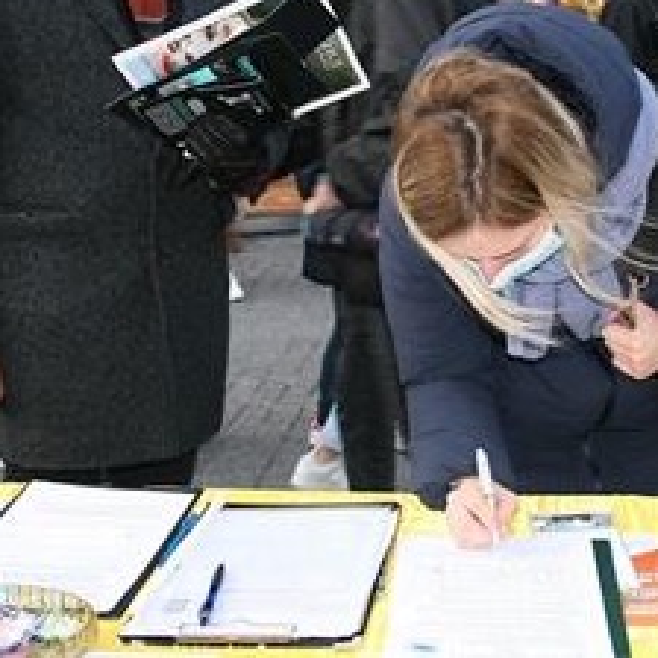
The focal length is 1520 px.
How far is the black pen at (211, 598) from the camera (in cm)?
198.8
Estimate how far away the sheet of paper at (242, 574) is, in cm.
203.7
